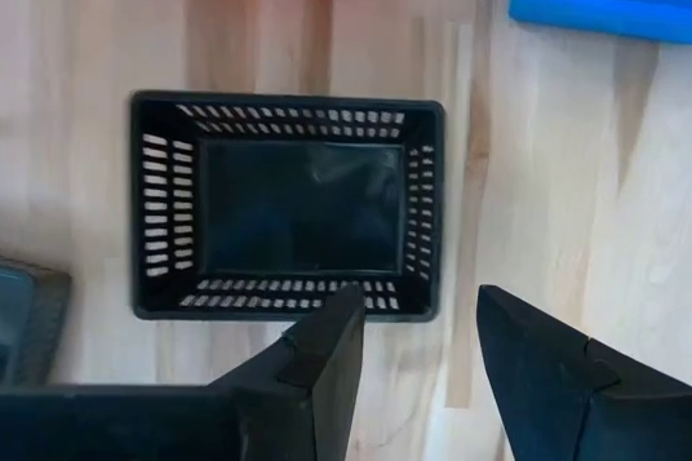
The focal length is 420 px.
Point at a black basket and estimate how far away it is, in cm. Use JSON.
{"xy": [288, 194], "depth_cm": 26.4}
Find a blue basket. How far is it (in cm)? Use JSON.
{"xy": [681, 20], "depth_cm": 21.4}
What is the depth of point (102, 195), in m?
0.258
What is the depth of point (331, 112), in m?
0.218
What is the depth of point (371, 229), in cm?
27.0
